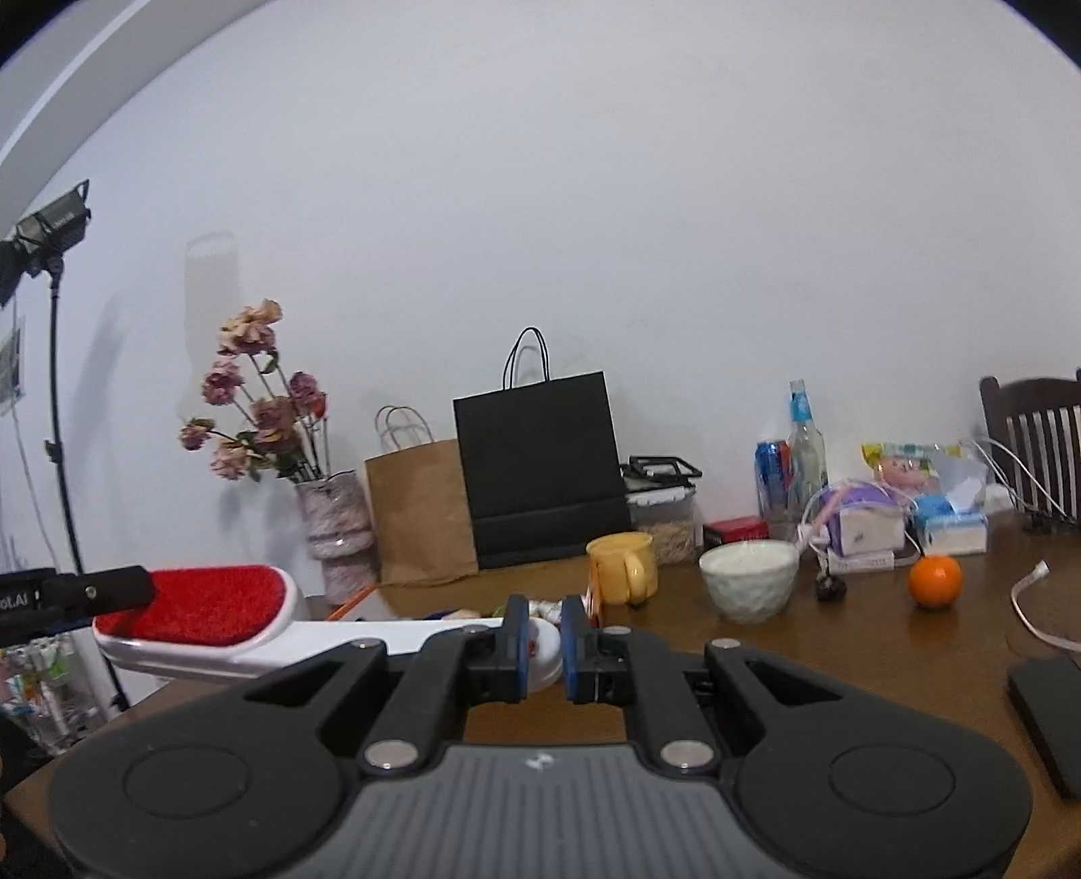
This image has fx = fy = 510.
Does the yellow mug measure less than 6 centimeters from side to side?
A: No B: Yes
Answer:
A
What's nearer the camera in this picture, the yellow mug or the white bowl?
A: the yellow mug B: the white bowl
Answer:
B
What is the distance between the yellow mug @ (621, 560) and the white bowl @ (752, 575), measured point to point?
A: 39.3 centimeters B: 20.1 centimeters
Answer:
B
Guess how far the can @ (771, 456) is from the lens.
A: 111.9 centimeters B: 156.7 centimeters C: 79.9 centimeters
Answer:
C
